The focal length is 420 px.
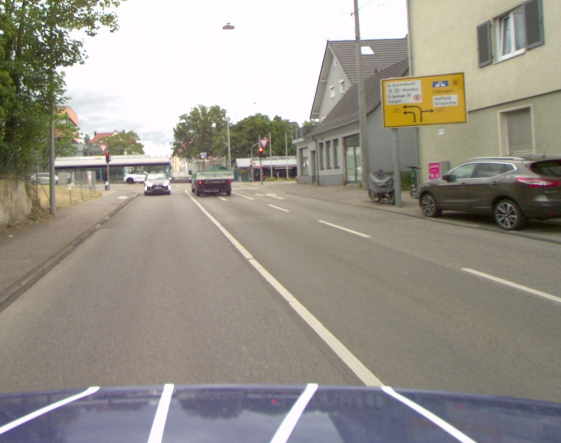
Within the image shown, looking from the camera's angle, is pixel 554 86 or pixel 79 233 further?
pixel 554 86

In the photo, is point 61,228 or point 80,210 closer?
point 61,228

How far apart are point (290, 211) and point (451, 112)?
6106mm

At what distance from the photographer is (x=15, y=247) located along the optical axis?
8.44m

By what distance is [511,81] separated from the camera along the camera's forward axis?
14.6 meters

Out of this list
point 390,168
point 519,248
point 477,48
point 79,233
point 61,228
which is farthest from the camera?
point 390,168

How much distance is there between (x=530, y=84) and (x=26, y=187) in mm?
15277

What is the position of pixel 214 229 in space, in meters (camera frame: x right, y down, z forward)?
(-1.89, 0.23, 11.35)

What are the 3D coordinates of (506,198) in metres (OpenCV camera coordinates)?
(4.65, -0.59, 10.91)

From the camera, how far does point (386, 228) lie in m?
11.8

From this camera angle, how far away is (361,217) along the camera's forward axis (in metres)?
14.2

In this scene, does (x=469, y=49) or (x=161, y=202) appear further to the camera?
(x=161, y=202)

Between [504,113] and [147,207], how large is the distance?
43.9 ft

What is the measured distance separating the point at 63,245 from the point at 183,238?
2.86 meters

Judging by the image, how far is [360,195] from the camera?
2125cm

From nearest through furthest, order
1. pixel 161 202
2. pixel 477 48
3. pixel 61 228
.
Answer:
pixel 61 228 < pixel 477 48 < pixel 161 202

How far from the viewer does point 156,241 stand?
31.9 ft

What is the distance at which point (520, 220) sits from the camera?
10579 millimetres

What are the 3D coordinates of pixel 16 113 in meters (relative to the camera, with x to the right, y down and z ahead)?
(-7.84, -3.15, 10.85)

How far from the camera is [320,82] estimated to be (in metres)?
40.0

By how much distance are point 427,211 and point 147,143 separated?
219ft

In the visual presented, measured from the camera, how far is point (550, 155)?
45.2 ft

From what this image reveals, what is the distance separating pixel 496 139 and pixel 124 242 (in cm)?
1223
